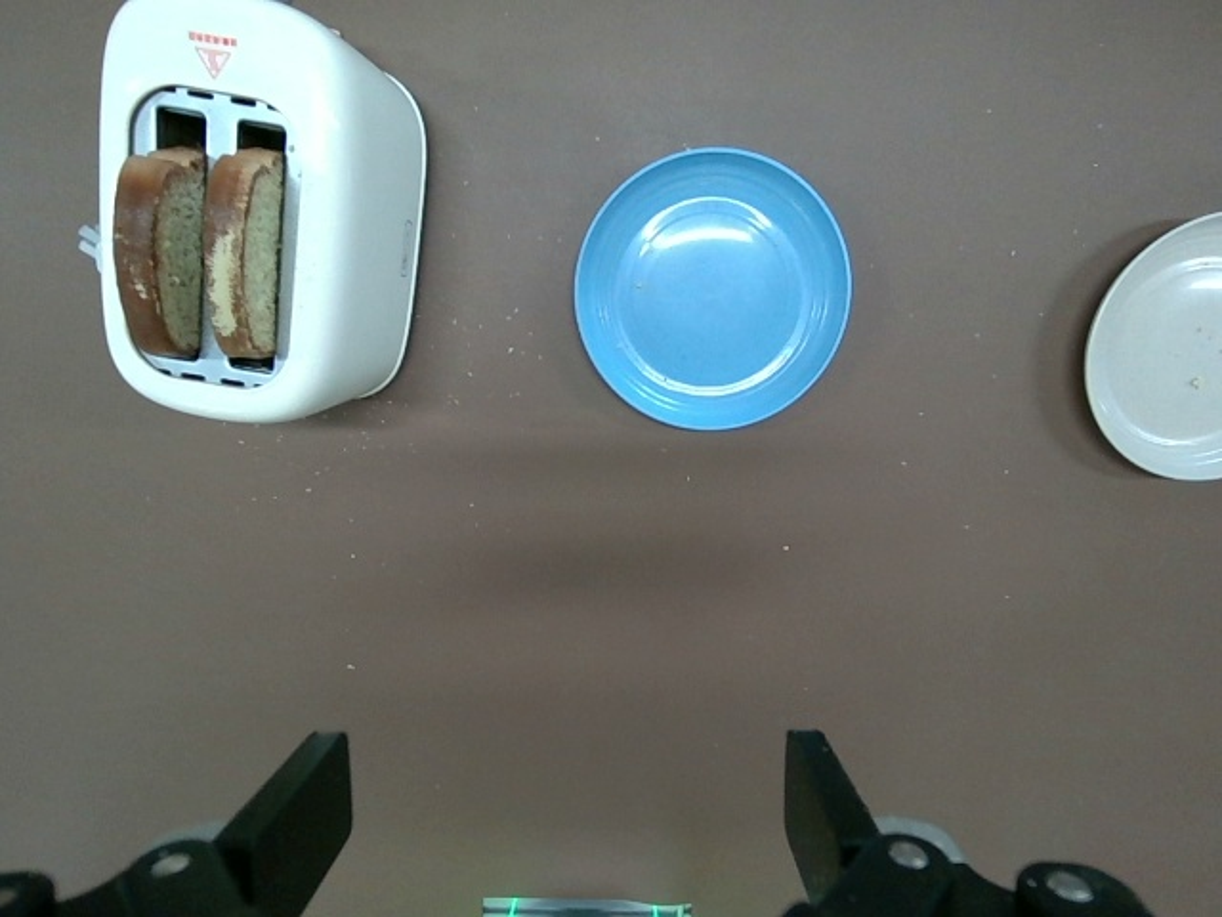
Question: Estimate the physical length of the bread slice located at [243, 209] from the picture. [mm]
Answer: 102 millimetres

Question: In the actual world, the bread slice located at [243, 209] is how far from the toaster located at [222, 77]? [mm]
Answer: 81 millimetres

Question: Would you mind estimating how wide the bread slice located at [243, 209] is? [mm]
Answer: 35 millimetres

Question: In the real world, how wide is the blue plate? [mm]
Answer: 197 millimetres

